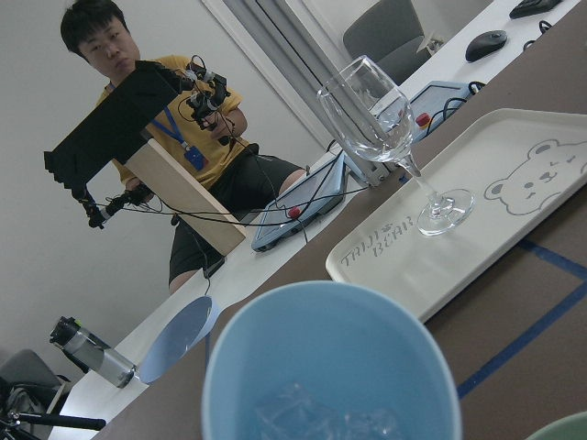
> What is the distance between the camera and the surface at (537, 377) (mm)? Roughly is fine.
284 mm.
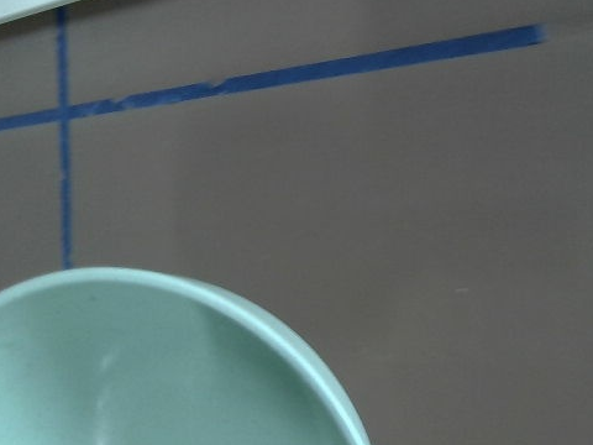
> What is the distance between the camera and the surface at (6, 411) (mm)? Roughly is fine.
187 mm.
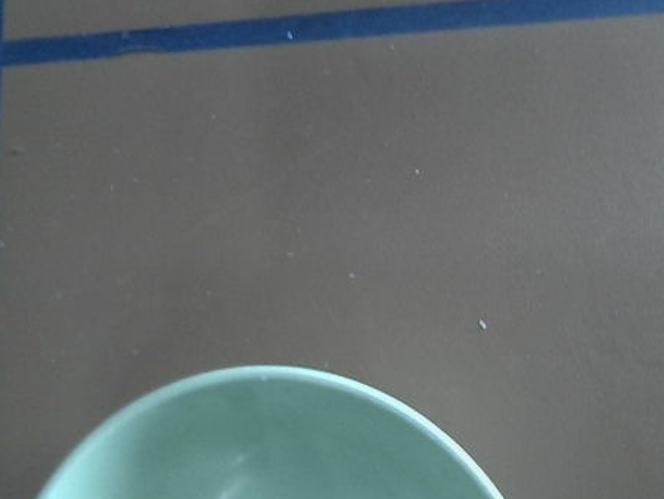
> What is the distance between the camera and the surface at (638, 415) (mm)? Roughly is fine.
204 mm.
